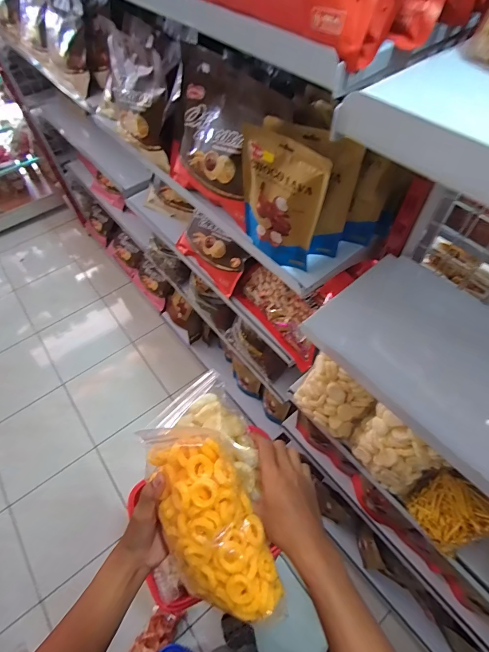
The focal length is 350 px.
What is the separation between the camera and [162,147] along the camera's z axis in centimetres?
83.9

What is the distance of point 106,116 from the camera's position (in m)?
1.074

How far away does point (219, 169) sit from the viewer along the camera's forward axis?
0.690 metres

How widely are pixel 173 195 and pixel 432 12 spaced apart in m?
1.002

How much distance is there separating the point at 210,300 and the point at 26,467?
1.248 meters

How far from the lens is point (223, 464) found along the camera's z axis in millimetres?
426

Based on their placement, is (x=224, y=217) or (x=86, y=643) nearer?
(x=86, y=643)

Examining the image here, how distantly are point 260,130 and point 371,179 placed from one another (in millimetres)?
204

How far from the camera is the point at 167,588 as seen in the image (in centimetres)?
79.1

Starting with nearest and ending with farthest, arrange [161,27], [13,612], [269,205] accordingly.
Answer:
[269,205], [161,27], [13,612]

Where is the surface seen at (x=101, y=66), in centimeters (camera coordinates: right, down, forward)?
(-45.6, -82.7, 110.9)

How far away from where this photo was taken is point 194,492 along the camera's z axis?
0.417m

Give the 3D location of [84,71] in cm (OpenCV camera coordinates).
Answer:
(-51.4, -81.7, 111.7)

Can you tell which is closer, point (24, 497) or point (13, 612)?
point (13, 612)

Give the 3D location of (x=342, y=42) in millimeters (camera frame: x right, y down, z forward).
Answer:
(96, -278, 341)

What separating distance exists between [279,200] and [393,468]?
1.754 feet

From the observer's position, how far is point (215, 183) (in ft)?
2.357

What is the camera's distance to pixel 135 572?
0.467m

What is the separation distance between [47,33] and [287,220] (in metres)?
1.186

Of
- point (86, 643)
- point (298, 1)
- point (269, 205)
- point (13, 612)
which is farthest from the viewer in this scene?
point (13, 612)

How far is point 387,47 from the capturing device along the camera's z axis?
1.239 ft

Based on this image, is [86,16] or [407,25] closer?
[407,25]

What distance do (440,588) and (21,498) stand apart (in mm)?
1662
